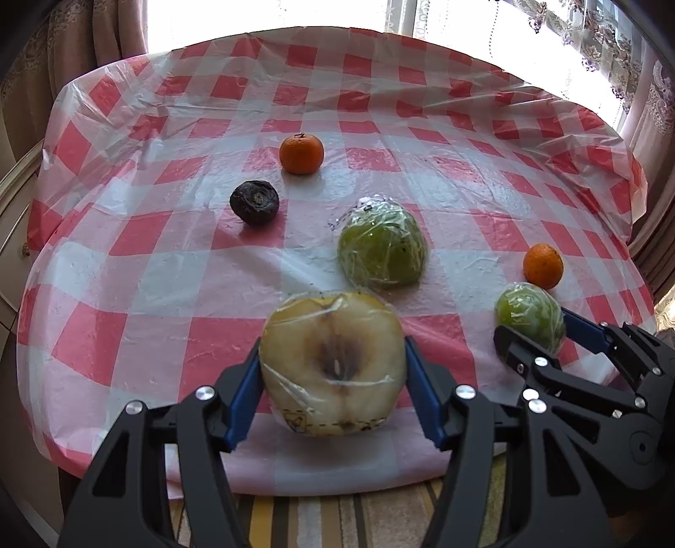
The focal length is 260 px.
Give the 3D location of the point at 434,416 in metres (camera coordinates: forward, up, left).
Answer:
(0.070, -0.044, -0.031)

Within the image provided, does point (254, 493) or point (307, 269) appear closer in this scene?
point (254, 493)

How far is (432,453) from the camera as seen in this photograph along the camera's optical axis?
0.339 feet

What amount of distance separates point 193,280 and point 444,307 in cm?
16.9

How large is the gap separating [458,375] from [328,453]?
83 mm

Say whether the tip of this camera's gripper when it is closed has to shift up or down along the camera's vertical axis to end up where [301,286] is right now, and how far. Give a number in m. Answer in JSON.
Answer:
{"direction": "up", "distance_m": 0.030}

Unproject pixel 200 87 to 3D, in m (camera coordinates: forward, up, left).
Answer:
(0.315, 0.333, 0.236)

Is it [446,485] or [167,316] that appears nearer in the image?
[446,485]

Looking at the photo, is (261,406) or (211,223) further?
(211,223)

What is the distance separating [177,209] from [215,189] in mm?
42

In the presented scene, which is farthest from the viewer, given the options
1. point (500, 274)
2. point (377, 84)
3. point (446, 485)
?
point (377, 84)

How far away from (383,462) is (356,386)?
0.050 meters

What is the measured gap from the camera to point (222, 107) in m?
0.331

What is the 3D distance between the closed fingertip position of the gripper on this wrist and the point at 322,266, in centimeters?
6.0

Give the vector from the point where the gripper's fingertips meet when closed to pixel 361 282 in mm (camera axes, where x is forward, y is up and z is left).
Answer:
(27, 32, -16)

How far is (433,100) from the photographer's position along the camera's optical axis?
402 mm

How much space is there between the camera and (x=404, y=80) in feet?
1.287

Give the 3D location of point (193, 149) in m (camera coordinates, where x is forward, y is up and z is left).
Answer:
(0.279, 0.173, 0.191)

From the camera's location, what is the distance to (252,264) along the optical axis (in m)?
0.170

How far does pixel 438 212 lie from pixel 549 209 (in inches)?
8.06

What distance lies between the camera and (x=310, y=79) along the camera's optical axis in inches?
14.80

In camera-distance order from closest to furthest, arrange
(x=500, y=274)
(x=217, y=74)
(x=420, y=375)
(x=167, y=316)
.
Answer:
(x=420, y=375) → (x=167, y=316) → (x=500, y=274) → (x=217, y=74)

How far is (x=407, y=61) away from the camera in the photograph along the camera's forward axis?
0.386 metres

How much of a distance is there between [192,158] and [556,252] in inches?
15.60

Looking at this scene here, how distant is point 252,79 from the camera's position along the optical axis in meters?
0.347

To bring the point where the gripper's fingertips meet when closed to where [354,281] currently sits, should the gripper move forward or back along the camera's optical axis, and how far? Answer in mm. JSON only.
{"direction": "forward", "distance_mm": 31}

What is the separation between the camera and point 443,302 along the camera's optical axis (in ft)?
0.525
